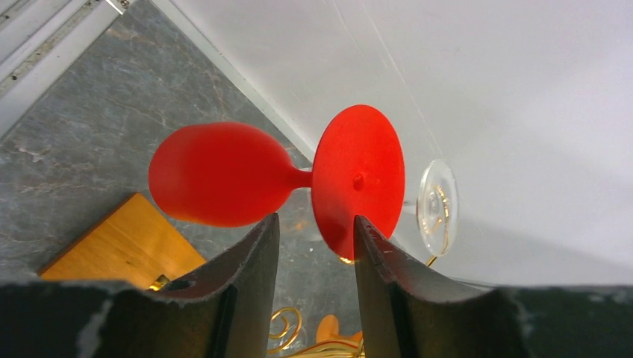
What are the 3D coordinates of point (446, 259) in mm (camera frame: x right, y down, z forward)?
(372, 236, 956)

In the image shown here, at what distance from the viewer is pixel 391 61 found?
1.380 feet

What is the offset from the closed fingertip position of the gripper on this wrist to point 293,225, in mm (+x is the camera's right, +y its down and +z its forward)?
(-50, 66, 449)

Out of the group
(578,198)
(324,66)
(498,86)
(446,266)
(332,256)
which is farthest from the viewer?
(446,266)

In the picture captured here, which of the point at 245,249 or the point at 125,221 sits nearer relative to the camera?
the point at 245,249

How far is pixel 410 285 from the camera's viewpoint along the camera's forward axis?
0.235ft

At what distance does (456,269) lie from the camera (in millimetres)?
1003

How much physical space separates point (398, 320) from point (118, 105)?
421 mm

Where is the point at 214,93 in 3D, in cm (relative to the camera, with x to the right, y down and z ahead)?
(-15.9, -12.9, 47.9)

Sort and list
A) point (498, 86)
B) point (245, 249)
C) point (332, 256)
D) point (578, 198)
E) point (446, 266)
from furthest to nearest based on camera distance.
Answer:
point (446, 266) → point (332, 256) → point (578, 198) → point (498, 86) → point (245, 249)

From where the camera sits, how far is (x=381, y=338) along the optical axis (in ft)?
0.25

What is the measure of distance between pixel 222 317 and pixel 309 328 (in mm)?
624

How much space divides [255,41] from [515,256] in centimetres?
77.2

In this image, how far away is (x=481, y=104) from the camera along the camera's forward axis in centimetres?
43.4

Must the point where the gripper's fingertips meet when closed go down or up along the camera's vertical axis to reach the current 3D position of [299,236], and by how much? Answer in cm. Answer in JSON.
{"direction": "down", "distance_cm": 8.8}

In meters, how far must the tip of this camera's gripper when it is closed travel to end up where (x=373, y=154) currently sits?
0.04

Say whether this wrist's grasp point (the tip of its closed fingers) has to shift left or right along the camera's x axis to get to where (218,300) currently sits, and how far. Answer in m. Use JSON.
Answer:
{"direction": "left", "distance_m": 0.017}

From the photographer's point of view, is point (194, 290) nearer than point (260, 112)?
Yes

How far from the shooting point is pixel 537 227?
65.4 centimetres

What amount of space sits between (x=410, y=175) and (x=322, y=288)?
0.29 meters

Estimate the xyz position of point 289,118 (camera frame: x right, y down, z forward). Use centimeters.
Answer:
(-5.9, -11.2, 59.1)

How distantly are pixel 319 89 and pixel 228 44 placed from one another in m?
0.15

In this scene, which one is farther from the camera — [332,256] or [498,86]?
[332,256]

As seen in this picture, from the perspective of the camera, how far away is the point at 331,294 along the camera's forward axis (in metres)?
0.68

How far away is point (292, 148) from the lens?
60.3 centimetres

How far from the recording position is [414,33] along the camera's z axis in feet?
1.24

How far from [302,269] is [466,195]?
1.159 ft
